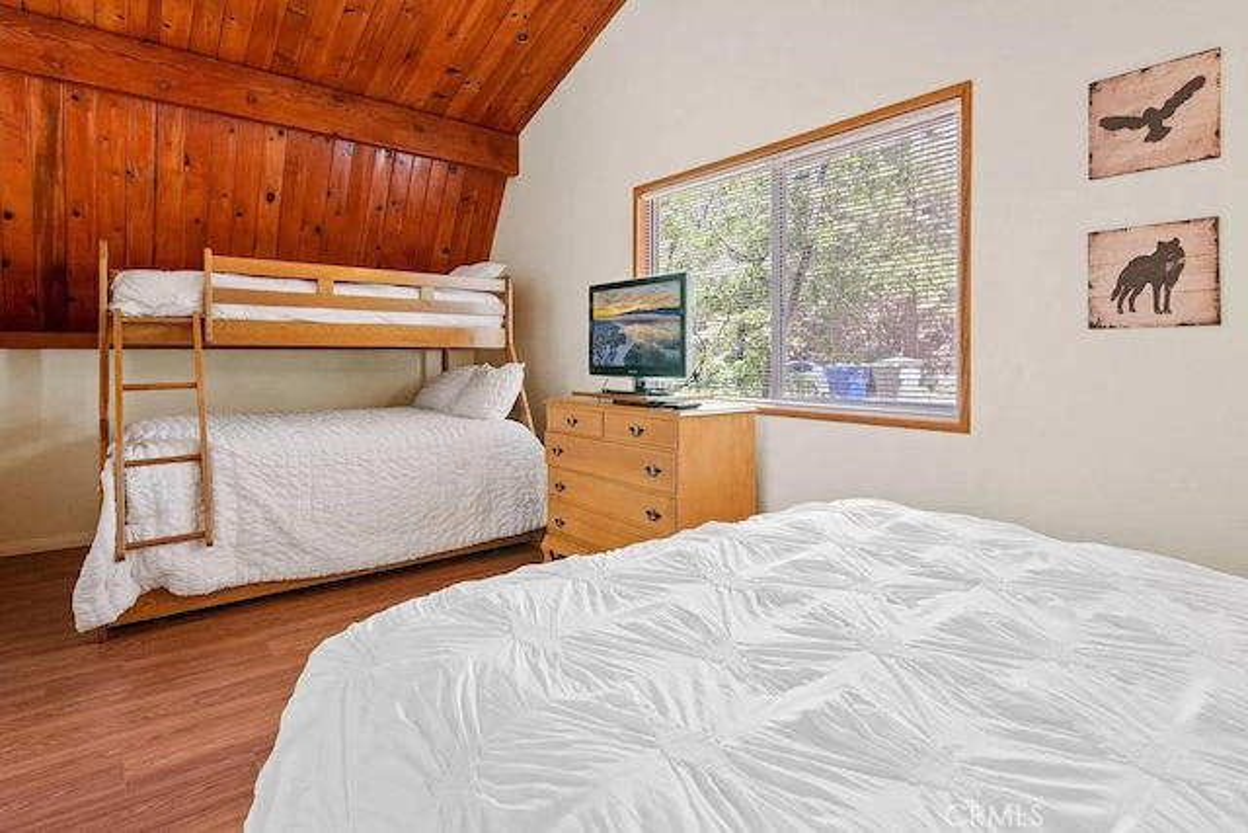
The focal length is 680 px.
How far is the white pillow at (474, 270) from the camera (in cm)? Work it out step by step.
Edges: (450, 271), (506, 270)
Actual size ~ 33.3 cm
Apparent size = sqrt((506 - 450)**2 + (271 - 270)**2) = 56 px
Depth = focal length * actual size / apparent size = 680 * 33.3 / 56 = 404.4 cm
